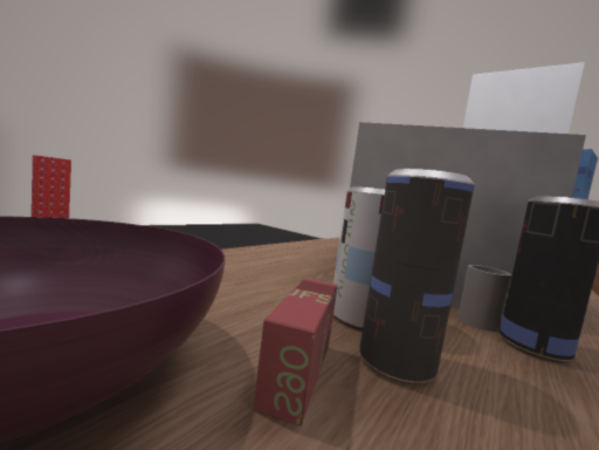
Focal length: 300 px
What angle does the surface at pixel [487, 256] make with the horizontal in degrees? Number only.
90

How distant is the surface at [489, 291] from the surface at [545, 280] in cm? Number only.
5.3

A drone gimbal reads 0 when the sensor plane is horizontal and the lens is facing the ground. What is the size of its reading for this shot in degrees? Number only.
83

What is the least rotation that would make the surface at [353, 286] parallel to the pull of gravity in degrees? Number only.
0

